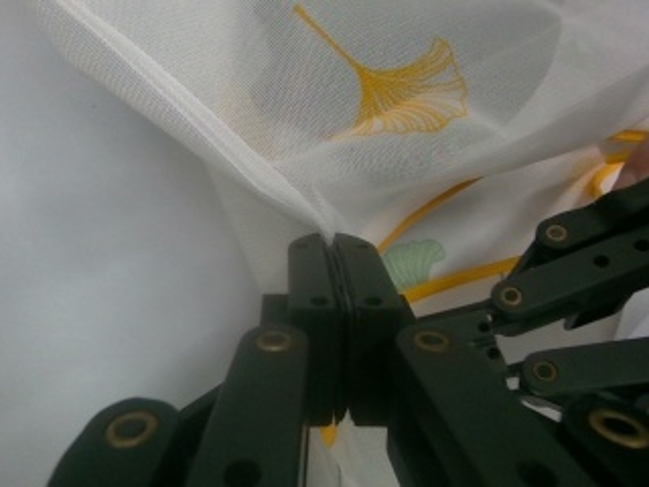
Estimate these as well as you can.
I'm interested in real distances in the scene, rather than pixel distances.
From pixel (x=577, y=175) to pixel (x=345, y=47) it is 14.4 cm.
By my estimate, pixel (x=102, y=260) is 13.6 cm from the camera.
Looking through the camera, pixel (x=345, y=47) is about 19.1 cm away.
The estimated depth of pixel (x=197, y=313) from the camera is 14.7 cm.
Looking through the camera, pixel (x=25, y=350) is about 12.1 cm away.
